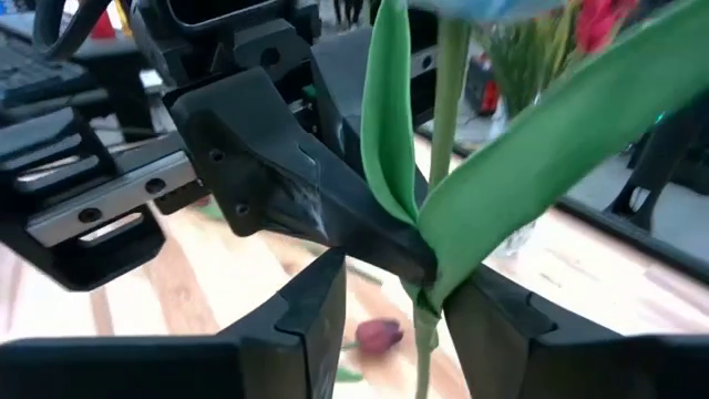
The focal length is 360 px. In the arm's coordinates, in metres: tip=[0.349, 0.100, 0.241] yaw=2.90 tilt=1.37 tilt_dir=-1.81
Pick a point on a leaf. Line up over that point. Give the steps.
Leaf: pixel (521, 155)
Spot straight below the gripper: (395, 260)
Offset right in the image ≈ 0.022 m
Offset up in the image ≈ -0.017 m (measured in the arm's xy plane; from this camera angle, the point appears above the landing spot)
Image right, in the arm's axes = (cos(yaw), sin(yaw)) = (cos(2.90), sin(2.90)) = (-0.971, 0.239)
Image up, in the arm's axes = (-sin(yaw), cos(yaw)) = (-0.239, -0.971)
Move = offset right * image right + offset up * image up = 0.022 * (-0.971, 0.239) + (-0.017) * (-0.239, -0.971) = (-0.017, 0.022) m
Goal = tip + move = (0.349, 0.100) + (-0.017, 0.022) = (0.332, 0.122) m
Length of the move = sqrt((-0.017)^2 + 0.022^2) = 0.028 m
Lined up before the move (within 0.02 m)? 0.028 >= 0.02, so no
